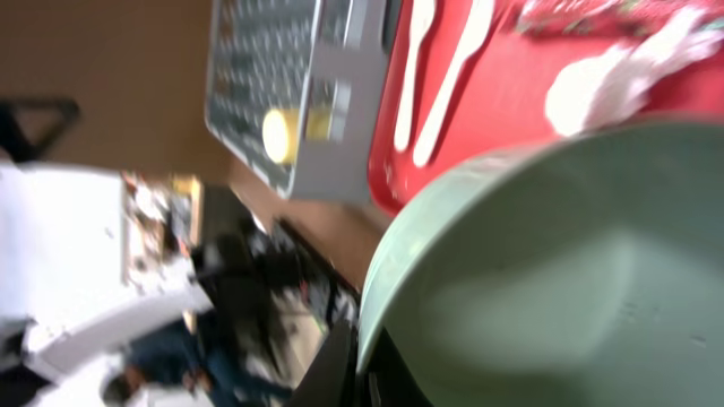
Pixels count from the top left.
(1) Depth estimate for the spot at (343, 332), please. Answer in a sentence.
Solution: From where the picture was taken, the spot at (343, 332) is about 8.3 cm away.
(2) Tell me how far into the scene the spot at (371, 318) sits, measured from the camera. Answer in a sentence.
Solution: The range from the camera to the spot at (371, 318) is 7.8 cm.
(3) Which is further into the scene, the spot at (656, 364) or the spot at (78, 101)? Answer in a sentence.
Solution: Looking at the spot at (656, 364) and the spot at (78, 101), the one further back is the spot at (78, 101).
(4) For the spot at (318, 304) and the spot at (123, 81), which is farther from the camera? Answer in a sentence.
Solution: Out of the spot at (318, 304) and the spot at (123, 81), the one further from the camera is the spot at (123, 81).
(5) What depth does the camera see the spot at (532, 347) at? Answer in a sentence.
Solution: The spot at (532, 347) has a depth from the camera of 13.7 cm.
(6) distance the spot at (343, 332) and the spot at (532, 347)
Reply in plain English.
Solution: Straight-line distance, the spot at (343, 332) to the spot at (532, 347): 9.1 cm.
